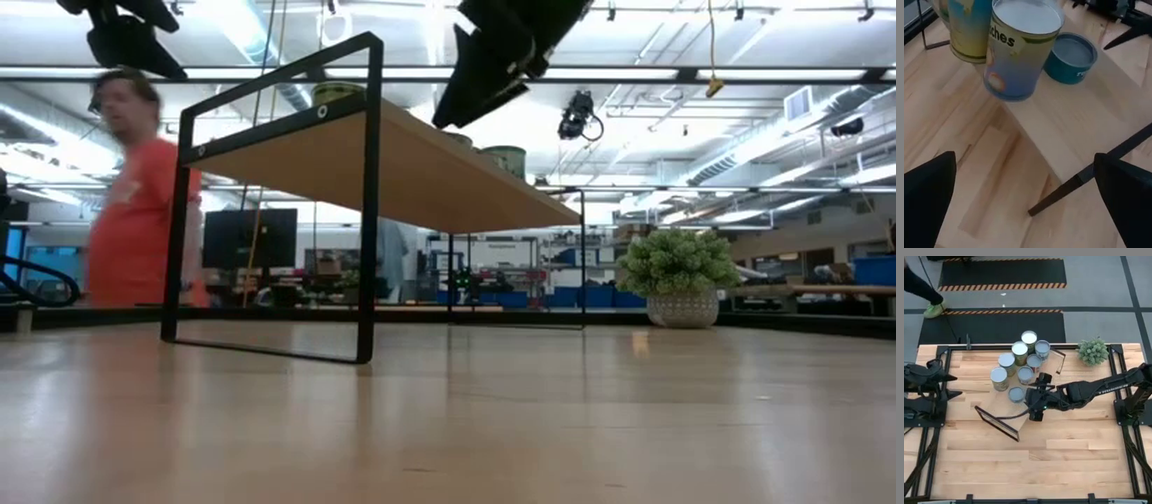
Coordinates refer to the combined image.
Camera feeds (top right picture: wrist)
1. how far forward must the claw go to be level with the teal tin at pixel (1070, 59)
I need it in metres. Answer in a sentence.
The fingertips would draw even with the teal tin at pixel (1070, 59) after a forward move of 0.209 m.
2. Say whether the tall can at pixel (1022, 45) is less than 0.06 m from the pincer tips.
no
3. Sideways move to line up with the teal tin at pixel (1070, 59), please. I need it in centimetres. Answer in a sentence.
The left-right offset of the teal tin at pixel (1070, 59) with respect to the end effector is 6.9 cm to the right.
